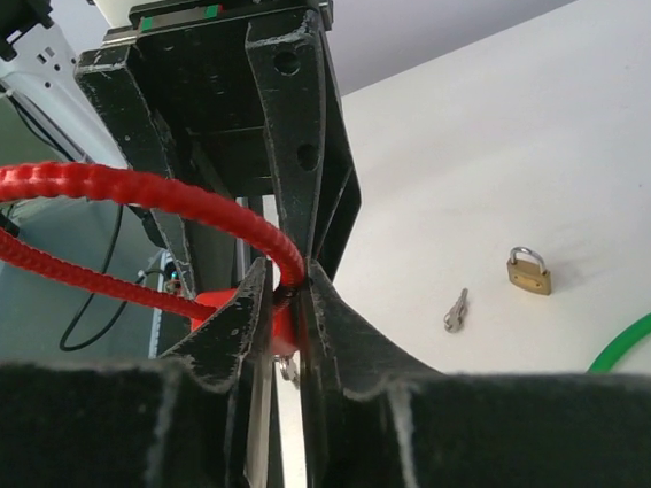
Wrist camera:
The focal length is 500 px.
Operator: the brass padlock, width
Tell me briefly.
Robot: 3 cm wide.
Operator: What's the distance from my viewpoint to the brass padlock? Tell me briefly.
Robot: Its depth is about 44 cm.
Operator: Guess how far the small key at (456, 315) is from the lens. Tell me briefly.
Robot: I'd say 47 cm.
